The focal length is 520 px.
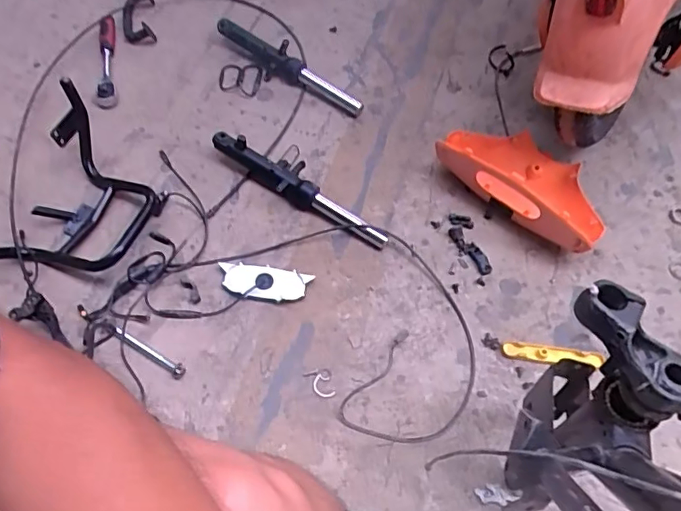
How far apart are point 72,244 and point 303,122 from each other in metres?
0.528

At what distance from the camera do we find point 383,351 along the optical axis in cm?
81.6

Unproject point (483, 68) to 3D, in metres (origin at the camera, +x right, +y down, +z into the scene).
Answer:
(0.335, -0.439, 1.236)

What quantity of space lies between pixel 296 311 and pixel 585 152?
26.08 inches

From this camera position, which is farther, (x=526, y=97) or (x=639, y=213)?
(x=526, y=97)

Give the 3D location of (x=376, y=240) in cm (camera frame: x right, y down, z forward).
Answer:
(6.3, -2.7, 92.0)

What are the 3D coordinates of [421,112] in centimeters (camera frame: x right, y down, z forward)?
(17.6, -31.3, 114.6)

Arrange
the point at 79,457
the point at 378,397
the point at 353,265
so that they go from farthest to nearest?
the point at 353,265
the point at 378,397
the point at 79,457

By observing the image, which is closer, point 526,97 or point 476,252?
point 476,252

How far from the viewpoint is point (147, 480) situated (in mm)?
240

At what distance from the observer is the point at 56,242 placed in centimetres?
85.8

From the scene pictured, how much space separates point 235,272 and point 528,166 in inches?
23.41

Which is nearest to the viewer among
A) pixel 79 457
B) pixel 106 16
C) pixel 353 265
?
pixel 79 457

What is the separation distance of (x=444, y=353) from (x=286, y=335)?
9.84 inches

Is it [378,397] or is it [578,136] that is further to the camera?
[578,136]

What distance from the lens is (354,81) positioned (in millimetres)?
1214

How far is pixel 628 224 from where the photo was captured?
973mm

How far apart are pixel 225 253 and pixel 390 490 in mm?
454

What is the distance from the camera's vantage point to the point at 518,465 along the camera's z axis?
0.389 metres

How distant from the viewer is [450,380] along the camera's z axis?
800 millimetres

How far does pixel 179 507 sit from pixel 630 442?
0.405 meters

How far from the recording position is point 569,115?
87.5 centimetres

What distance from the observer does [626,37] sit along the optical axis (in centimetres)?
73.7
